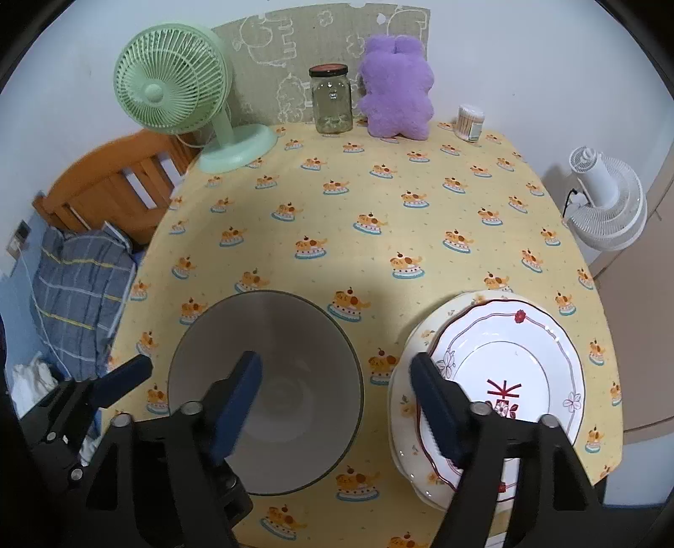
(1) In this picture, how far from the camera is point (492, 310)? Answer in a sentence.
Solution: Along the camera's viewing axis, point (492, 310) is 20.0 centimeters out.
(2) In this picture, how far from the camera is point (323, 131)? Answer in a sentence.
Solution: Along the camera's viewing axis, point (323, 131) is 44.7 centimeters out.
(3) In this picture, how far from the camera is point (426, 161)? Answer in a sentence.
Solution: Along the camera's viewing axis, point (426, 161) is 38.5 centimeters out.
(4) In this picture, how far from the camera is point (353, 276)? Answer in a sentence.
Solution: Along the camera's viewing axis, point (353, 276) is 28.6 centimeters out.
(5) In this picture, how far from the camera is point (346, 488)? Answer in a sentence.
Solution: Along the camera's viewing axis, point (346, 488) is 18.1 centimeters out.
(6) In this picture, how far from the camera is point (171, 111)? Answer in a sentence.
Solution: Along the camera's viewing axis, point (171, 111) is 26.2 centimeters out.
